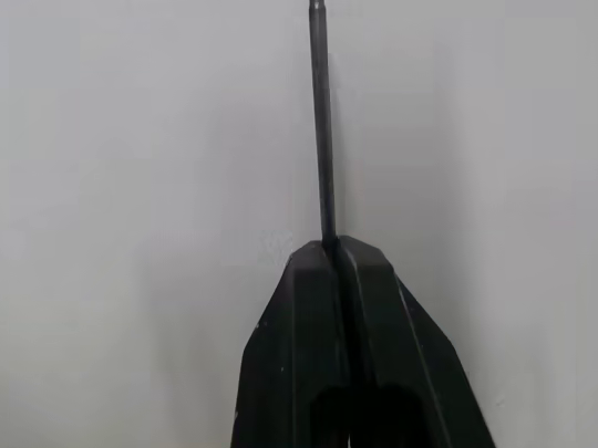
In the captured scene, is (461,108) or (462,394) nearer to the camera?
(462,394)

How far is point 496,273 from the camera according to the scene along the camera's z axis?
146 millimetres

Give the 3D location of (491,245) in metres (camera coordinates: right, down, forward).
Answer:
(0.062, 0.007, 0.144)

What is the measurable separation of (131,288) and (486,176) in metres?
0.118

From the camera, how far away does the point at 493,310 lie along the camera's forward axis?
0.149 metres

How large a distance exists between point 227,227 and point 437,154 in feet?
0.224

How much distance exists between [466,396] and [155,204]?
4.06 inches

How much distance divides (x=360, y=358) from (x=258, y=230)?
74 mm

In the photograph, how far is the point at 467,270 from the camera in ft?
0.473

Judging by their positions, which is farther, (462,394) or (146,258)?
(146,258)

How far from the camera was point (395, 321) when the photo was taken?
0.220 ft

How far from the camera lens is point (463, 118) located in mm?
133

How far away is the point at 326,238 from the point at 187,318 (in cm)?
5.5

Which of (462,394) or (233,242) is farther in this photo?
(233,242)

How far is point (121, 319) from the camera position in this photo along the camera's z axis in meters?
0.140

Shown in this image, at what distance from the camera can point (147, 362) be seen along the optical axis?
0.471 feet

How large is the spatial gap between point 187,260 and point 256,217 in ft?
0.085

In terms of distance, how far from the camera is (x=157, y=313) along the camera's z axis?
0.461ft

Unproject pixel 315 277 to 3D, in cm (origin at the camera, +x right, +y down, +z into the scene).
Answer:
(0.3, 0.9, 7.6)

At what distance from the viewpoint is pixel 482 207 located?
5.54 inches

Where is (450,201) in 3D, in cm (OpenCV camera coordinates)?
(4.7, -0.7, 13.8)
